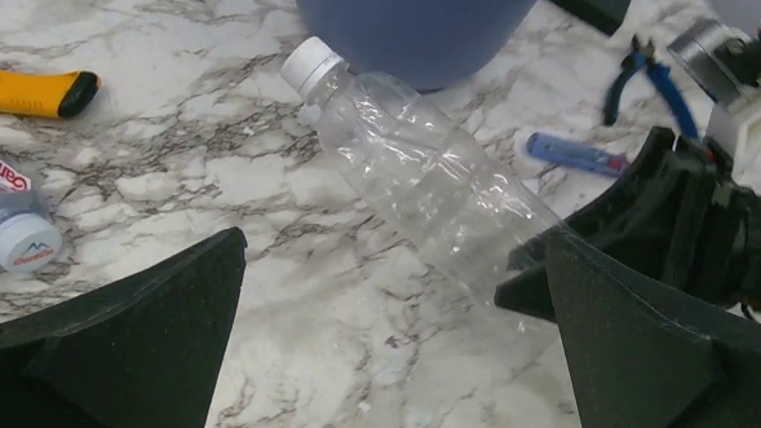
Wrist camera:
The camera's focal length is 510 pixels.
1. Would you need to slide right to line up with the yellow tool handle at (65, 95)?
No.
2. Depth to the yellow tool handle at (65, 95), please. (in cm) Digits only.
34.7
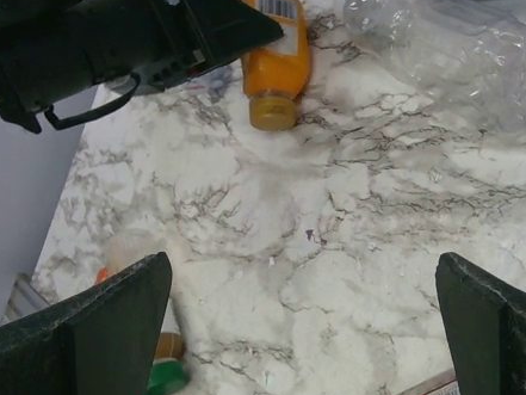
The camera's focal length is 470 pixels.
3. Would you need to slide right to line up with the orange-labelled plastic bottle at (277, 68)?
No.
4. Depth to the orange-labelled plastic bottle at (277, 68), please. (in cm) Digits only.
39.5
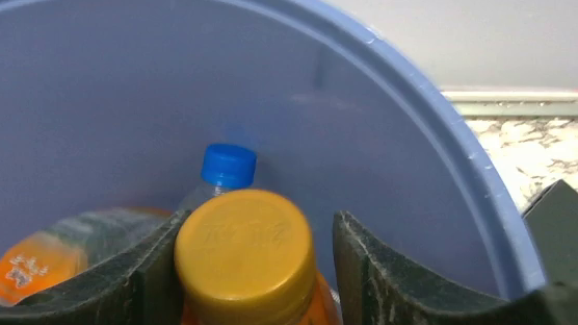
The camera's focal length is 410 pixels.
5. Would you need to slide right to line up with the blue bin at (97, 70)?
No.
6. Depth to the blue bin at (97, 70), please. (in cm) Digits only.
17.5
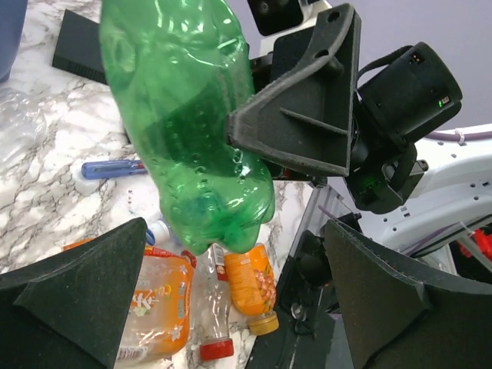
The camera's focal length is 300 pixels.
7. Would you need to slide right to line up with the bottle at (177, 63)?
No.
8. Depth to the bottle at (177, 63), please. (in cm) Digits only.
11.2
